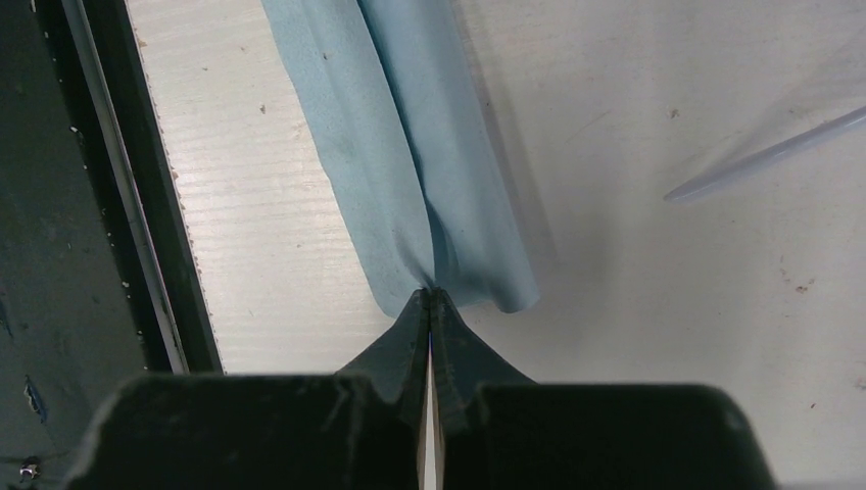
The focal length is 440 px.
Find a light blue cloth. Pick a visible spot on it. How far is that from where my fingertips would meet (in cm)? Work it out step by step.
Where the fingertips would meet: at (430, 301), depth ≈ 14.9 cm
Light blue cloth: at (371, 51), depth ≈ 13.2 cm
Forward = object depth - fingertip depth = 13.2 - 14.9 = -1.7 cm
Right of the fingertips ≈ -1.8 cm
Down from the fingertips ≈ -7.7 cm
Distance = √(forward² + right² + down²) = √((-1.7)² + (-1.8)² + (-7.7)²) = 8.1 cm
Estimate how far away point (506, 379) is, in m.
0.078
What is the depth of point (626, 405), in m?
0.032
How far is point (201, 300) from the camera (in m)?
0.174
